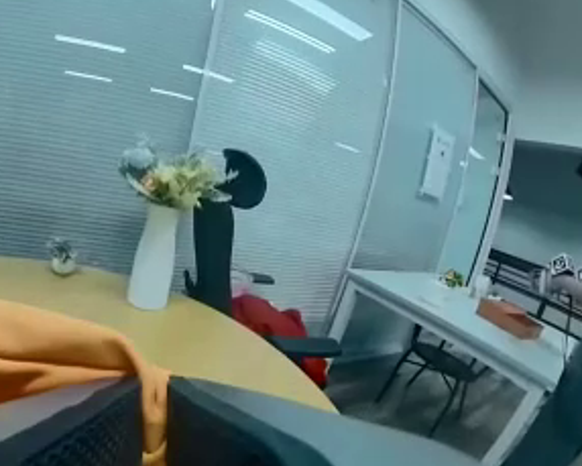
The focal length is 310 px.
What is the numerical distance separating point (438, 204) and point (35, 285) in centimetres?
256.7

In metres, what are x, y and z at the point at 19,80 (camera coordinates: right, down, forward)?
(-0.887, -0.561, 0.707)

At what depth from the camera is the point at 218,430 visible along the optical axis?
8.2 centimetres

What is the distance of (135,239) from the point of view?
1136 mm

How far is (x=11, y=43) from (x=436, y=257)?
300.3cm

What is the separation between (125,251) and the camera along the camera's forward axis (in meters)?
1.121

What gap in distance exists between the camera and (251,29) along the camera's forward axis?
1.209 m

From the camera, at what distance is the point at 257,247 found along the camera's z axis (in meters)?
1.512

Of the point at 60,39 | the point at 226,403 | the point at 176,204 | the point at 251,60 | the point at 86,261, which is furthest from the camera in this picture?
the point at 251,60

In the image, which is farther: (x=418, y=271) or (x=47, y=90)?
(x=418, y=271)

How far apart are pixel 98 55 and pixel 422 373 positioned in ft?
9.469

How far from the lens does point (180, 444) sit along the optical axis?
94 millimetres

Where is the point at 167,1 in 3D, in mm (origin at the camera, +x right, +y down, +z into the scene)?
(-399, -919, 963)

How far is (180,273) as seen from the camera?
128.8 cm

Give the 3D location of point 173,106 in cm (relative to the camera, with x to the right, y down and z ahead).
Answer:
(-42.8, -50.5, 109.3)

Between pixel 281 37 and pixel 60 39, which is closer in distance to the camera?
pixel 60 39

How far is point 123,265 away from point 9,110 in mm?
771

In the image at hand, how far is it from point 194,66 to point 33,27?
639mm

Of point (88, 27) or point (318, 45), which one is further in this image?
point (318, 45)

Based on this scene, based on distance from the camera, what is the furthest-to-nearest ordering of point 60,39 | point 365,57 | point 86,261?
point 365,57 → point 86,261 → point 60,39

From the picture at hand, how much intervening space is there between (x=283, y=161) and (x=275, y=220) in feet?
0.935

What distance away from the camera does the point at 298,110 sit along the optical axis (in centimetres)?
145.3

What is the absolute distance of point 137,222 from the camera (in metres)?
1.124
